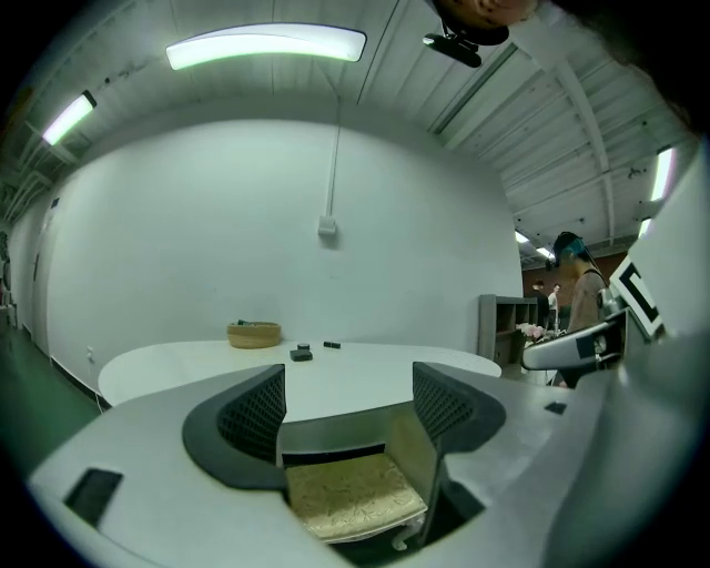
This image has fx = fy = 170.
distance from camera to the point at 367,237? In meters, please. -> Around 0.916 meters.
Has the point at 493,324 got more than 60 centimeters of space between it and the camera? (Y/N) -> Y.
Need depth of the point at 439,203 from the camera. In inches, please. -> That's 43.7 inches.
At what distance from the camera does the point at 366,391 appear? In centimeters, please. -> Around 35.6 centimeters.
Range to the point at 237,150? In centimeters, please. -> Looks like 76.2 centimeters.
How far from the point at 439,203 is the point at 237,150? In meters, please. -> Approximately 1.439 meters.
